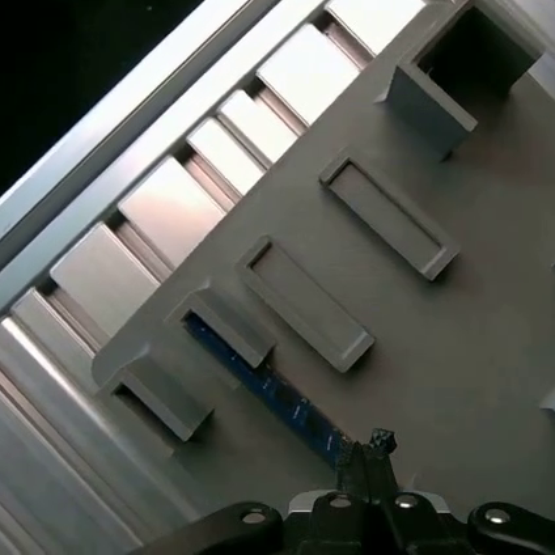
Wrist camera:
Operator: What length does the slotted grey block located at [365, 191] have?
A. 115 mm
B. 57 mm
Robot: B.
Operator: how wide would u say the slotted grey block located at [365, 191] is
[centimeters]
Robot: 1.8 cm
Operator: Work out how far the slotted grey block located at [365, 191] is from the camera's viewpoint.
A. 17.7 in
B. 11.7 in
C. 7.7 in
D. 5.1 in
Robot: C.
